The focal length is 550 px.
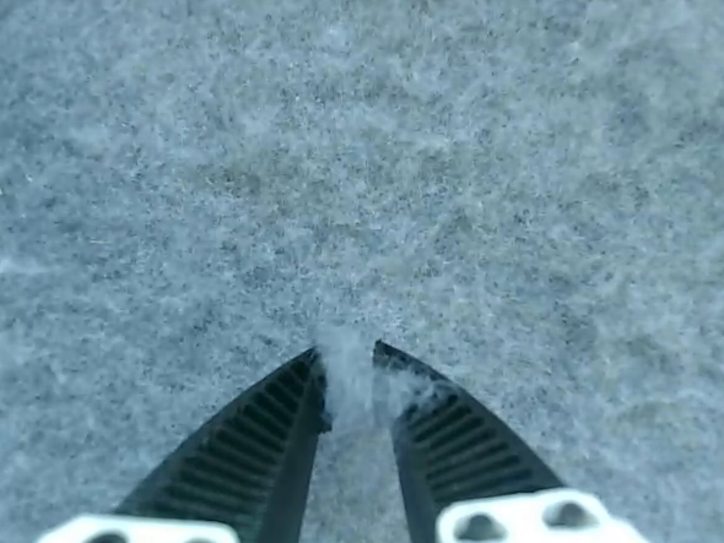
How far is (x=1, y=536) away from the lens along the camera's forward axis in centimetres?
13.5

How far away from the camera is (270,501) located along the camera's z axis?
85 millimetres

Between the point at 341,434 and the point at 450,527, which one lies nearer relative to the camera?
the point at 450,527

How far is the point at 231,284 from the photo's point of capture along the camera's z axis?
139 millimetres

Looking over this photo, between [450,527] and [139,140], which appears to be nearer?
[450,527]

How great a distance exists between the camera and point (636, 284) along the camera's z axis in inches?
5.23

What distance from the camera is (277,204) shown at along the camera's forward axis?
0.140m

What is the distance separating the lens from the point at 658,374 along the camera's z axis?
5.14 inches

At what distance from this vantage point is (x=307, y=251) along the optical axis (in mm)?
139

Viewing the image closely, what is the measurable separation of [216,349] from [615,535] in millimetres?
96

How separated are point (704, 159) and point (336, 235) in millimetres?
92

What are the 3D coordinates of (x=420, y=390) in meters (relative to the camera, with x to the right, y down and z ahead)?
(0.012, 0.024, 0.110)

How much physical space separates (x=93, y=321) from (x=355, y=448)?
72 mm

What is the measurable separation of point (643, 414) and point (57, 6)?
182 millimetres

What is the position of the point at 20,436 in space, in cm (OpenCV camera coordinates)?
(-8.5, 4.1, 13.8)

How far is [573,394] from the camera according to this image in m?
0.131

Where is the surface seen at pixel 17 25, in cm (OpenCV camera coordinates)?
(-9.3, -6.6, 15.0)

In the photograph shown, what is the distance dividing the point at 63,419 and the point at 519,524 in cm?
11.4

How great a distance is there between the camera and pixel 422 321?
0.135 metres

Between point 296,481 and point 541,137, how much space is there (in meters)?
0.098
